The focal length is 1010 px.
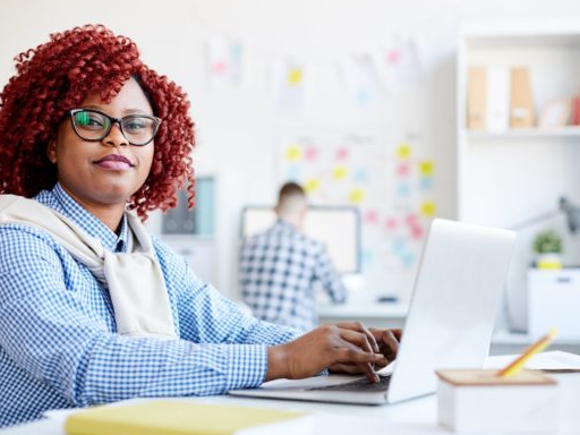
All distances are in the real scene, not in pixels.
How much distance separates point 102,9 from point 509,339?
9.31 feet

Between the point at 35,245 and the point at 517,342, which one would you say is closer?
the point at 35,245

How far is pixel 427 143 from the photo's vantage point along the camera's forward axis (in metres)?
5.13

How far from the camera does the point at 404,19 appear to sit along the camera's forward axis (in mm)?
5174

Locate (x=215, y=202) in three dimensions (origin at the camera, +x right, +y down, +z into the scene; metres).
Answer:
(-0.39, -0.08, 5.30)

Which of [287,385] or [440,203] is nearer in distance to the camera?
[287,385]

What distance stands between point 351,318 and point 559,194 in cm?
118

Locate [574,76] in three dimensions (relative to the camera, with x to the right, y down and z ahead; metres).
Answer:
(1.39, -0.69, 4.89)

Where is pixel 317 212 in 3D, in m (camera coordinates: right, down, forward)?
(0.14, -0.03, 5.13)

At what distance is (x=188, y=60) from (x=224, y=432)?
4.56 m

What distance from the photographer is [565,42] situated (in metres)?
4.84

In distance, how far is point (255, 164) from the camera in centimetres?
534

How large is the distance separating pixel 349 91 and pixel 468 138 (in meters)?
0.69

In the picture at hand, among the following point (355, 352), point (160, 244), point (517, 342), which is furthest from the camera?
point (517, 342)

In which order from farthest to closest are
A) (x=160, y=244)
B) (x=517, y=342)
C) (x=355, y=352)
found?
(x=517, y=342)
(x=160, y=244)
(x=355, y=352)

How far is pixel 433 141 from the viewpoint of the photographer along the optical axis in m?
5.13

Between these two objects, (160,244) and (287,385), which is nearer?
(287,385)

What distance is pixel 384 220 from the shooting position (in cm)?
516

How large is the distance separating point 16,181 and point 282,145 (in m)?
3.44

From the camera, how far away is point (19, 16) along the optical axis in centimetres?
573

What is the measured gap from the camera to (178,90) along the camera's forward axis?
2.05m

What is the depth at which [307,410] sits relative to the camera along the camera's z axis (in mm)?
1288

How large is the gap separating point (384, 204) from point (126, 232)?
339cm
